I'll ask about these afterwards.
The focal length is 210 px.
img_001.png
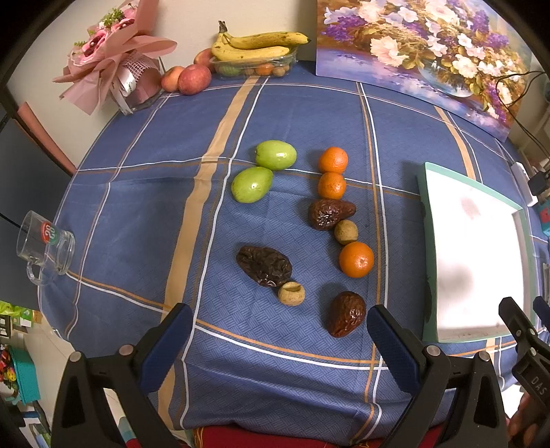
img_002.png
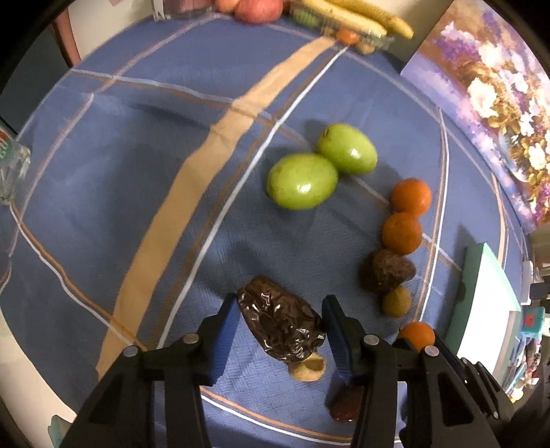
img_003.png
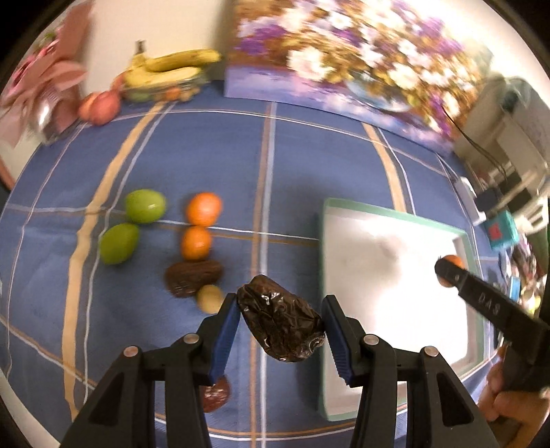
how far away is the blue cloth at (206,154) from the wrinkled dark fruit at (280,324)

247 millimeters

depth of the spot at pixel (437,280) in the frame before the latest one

159 millimeters

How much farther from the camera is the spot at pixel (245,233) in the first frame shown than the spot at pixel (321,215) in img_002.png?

87 millimeters

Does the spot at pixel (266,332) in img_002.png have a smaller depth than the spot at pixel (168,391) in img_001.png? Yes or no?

yes

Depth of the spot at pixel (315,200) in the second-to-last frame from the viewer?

125 millimeters

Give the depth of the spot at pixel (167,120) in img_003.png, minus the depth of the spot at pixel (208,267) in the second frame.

158 millimeters

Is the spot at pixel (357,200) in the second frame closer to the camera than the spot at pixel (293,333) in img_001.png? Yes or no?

yes

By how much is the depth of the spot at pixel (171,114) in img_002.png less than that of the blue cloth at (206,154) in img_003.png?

125 millimeters

